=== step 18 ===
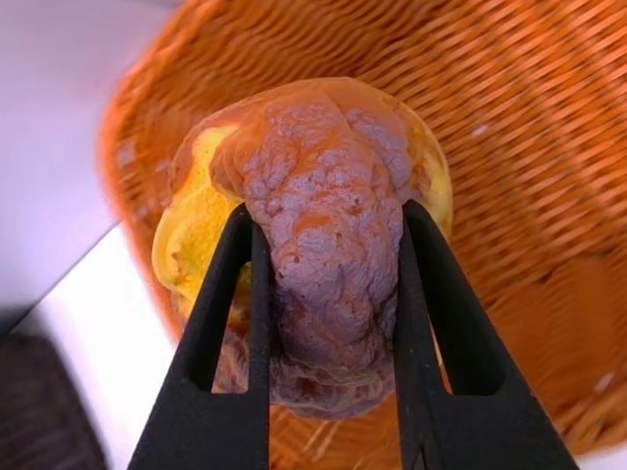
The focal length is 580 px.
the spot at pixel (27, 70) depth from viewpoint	22 centimetres
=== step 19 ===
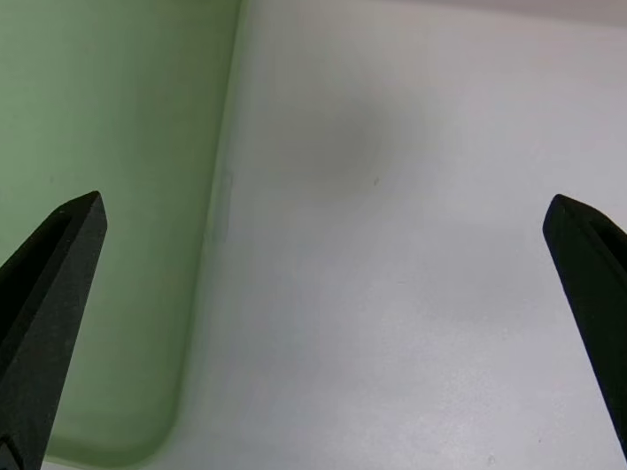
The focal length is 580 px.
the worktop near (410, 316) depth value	26 centimetres
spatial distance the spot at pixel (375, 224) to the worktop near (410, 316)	4 centimetres
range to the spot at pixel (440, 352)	26 centimetres
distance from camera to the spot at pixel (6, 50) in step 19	26 centimetres
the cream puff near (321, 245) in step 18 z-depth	10 centimetres
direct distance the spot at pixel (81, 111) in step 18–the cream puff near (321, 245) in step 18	21 centimetres
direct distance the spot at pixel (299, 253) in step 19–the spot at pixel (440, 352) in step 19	8 centimetres
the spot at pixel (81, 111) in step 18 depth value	26 centimetres
